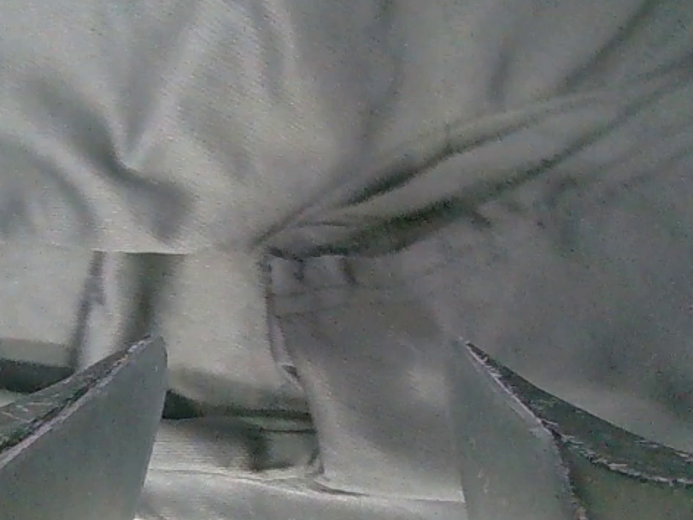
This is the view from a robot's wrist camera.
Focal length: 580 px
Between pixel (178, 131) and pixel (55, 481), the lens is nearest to pixel (55, 481).
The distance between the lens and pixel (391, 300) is 0.18 m.
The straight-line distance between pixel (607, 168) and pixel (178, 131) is 0.12 m.
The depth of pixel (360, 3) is 0.15 m.
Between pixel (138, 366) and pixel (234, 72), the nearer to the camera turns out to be pixel (138, 366).
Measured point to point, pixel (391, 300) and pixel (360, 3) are 0.09 m apart.
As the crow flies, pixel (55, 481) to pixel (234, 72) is 0.11 m.
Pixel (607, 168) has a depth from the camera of 0.17 m.
